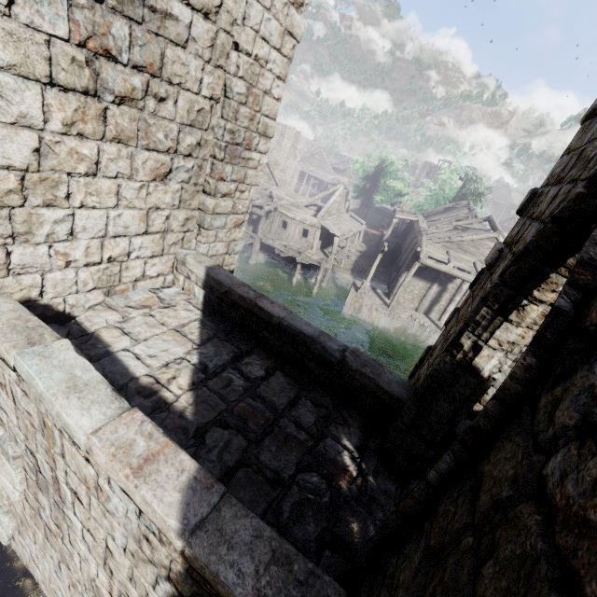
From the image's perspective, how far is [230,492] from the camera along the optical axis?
10.7 ft

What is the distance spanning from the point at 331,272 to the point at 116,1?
28.6 metres

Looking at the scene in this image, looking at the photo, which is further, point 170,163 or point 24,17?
point 170,163

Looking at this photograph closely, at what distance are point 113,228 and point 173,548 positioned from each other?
14.5 feet

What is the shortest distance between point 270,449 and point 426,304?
25.5 metres

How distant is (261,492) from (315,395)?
186 cm

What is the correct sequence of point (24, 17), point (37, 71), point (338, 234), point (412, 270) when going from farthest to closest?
point (338, 234) > point (412, 270) > point (37, 71) > point (24, 17)

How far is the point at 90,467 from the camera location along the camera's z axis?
109 inches

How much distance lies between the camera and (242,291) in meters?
5.66

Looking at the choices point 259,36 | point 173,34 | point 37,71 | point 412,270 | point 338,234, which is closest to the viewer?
point 37,71

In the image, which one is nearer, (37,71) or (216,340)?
(37,71)

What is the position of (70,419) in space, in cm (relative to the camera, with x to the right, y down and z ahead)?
(-204, 108, 267)

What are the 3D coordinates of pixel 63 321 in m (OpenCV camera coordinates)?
(-3.84, 0.37, 4.89)

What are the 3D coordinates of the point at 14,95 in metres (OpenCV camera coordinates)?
(-3.00, -2.14, 3.15)

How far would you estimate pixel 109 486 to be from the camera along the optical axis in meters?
2.67

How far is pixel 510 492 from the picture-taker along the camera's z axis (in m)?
1.22

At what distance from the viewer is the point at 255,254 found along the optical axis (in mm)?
29125

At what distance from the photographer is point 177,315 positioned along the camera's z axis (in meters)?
5.58

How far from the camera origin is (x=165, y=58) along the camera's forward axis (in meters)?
4.12

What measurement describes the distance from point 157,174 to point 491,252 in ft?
18.1

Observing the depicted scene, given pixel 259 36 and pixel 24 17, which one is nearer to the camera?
pixel 24 17

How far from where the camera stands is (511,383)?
5.08 feet

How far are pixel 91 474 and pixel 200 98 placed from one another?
5.29 meters
